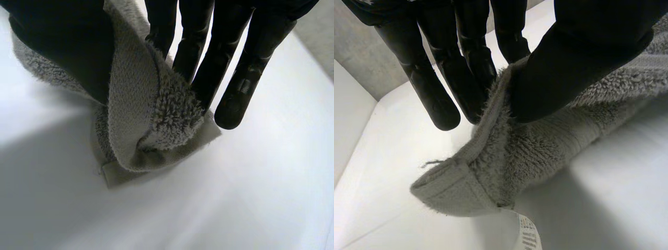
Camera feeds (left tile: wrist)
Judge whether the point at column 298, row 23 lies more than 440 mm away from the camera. Yep
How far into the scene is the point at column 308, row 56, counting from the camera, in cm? About 55.0 cm
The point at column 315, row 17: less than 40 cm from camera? Nope
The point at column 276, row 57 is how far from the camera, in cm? About 47.8 cm
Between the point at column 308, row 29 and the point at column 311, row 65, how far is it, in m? About 0.104 m
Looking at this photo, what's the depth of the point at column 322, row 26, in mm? About 532 mm
